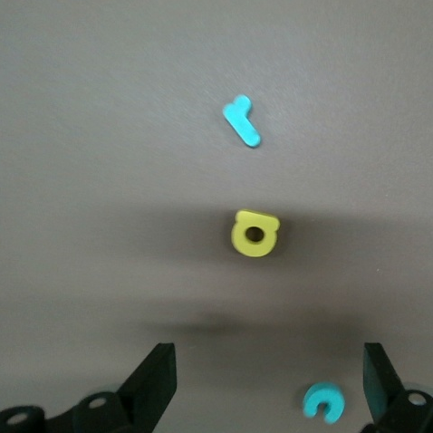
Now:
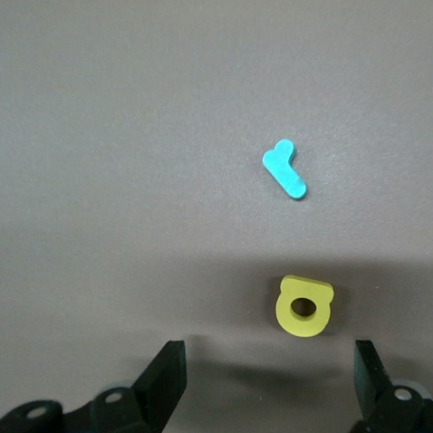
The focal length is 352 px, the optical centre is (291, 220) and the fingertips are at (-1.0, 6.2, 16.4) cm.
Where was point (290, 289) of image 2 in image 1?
[244, 220]
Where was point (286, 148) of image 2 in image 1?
[243, 102]
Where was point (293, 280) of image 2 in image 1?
[247, 212]
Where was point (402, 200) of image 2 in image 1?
[336, 152]
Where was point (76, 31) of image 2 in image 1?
out of view
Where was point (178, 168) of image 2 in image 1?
[148, 113]
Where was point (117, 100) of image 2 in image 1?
[87, 46]
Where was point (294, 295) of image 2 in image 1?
[247, 225]
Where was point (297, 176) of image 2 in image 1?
[252, 127]
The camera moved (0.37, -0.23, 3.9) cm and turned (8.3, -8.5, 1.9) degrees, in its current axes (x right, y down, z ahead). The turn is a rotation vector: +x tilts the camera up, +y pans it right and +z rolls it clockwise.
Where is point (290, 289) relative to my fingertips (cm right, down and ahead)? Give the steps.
Match in image 1: (244, 220)
Lens distortion: small
With the camera's turn undone = (244, 220) rotated by (-8.3, 8.5, -1.9) degrees = (297, 272)
Disparity in y = 272 - 289 = -17 px
Pixels from centre = 272 - 220 = 52 px
Depth = (focal length × move down - pixels from centre × move ahead) / disparity = (352 × (-0.23) - 52 × 3.9) / (-17) = (-80.96 - 202.8) / (-17) = -283.76 / (-17) = 16.7 cm
Right of the camera = (x - centre x) × depth / focal length = (290 - 291) × 16.7 / 352 = 0.0 cm
Down from the camera = (y - centre y) × depth / focal length = (289 - 220) × 16.7 / 352 = 3.3 cm
Offset = (right, down, depth) - fingertips = (0.0, 3.3, 16.7) - (-1.0, 6.2, 16.4) = (1.0, -2.9, 0.3) cm
Is that point where the fingertips would close? no
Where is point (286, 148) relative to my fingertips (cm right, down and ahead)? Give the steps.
Match in image 1: (243, 102)
Lens distortion: small
With the camera's turn undone = (243, 102) rotated by (-8.3, 8.5, -1.9) degrees = (293, 158)
Disparity in y = 158 - 148 = 10 px
Pixels from centre = 158 - 220 = -62 px
Depth = (focal length × move down - pixels from centre × move ahead) / disparity = (352 × (-0.23) - (-62) × 3.9) / 10 = (-80.96 - (-241.8)) / 10 = 160.84 / 10 = 16.1 cm
Right of the camera = (x - centre x) × depth / focal length = (286 - 291) × 16.1 / 352 = -0.2 cm
Down from the camera = (y - centre y) × depth / focal length = (148 - 220) × 16.1 / 352 = -3.3 cm
Offset = (right, down, depth) - fingertips = (-0.2, -3.3, 16.1) - (-1.0, 6.2, 16.4) = (0.8, -9.5, -0.3) cm
Is that point where the fingertips would close? no
